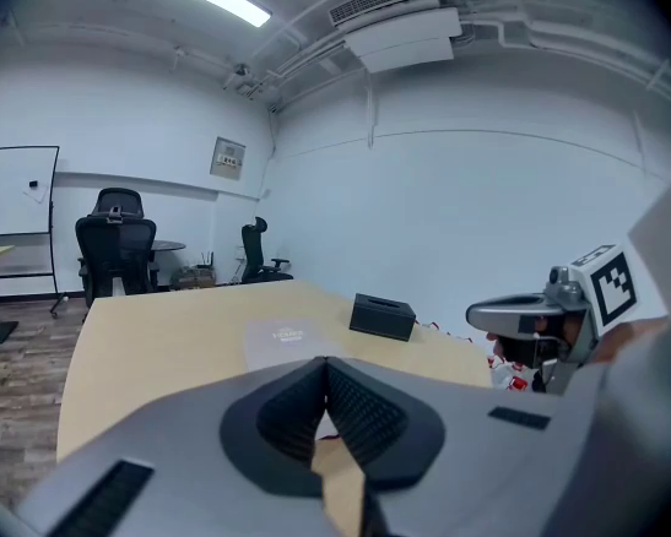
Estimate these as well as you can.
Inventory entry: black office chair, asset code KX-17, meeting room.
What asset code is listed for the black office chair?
The asset code listed for the chair is KX-17.
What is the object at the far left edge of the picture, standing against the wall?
A whiteboard on a stand
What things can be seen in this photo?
There is a light wooden table with a dark box and a pale flat item on it, plus office chairs, a whiteboard, a wall-mounted panel, a ceiling light and grippers.
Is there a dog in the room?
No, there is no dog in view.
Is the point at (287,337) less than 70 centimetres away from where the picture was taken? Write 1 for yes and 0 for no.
1
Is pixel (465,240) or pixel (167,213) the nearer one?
Pixel (465,240).
